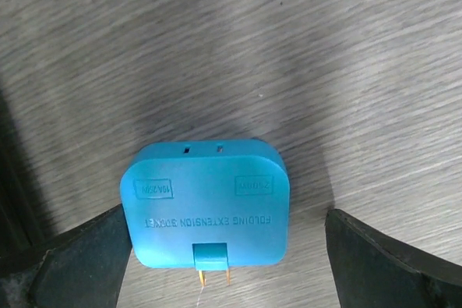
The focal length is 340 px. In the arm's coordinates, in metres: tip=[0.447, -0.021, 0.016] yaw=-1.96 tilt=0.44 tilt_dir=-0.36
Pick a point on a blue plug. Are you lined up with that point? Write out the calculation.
Blue plug: pixel (205, 188)
Spot straight below the gripper: (228, 213)
Error right in the image ~ -0.009 m
Error up in the image ~ 0.021 m
Image right, in the arm's axes = (cos(yaw), sin(yaw)) = (cos(-1.96), sin(-1.96)) = (-0.379, -0.925)
Image up, in the arm's axes = (-sin(yaw), cos(yaw)) = (0.925, -0.379)
Move = error right * image right + error up * image up = -0.009 * (-0.379, -0.925) + 0.021 * (0.925, -0.379) = (0.023, 0.000) m
Target = tip + move = (0.447, -0.021) + (0.023, 0.000) = (0.470, -0.021) m
Length of the move = sqrt(0.023**2 + 0.000**2) = 0.023 m
Lined up (within 0.02 m)? 0.023 >= 0.02, so no
